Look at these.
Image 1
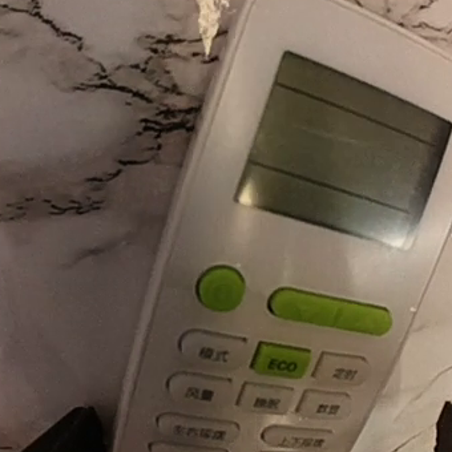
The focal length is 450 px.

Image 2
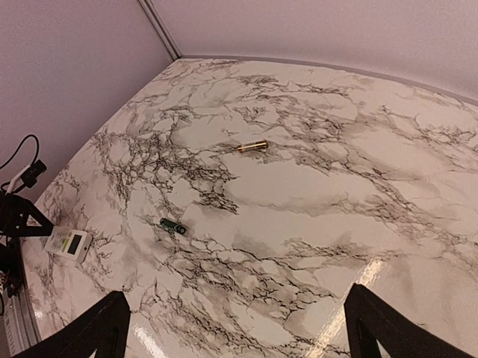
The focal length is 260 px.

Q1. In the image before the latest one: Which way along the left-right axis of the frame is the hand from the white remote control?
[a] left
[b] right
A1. [a]

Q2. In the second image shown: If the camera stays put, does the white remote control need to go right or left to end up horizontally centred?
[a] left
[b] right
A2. [b]

